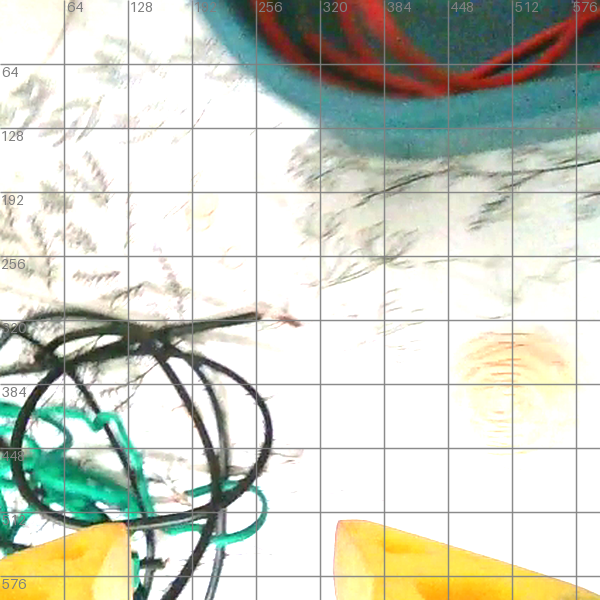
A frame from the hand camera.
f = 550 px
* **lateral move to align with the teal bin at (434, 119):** Right by 3.5 centimetres
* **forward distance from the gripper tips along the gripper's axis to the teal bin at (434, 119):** 3.1 centimetres
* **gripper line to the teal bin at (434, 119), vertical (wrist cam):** Up by 6.6 centimetres
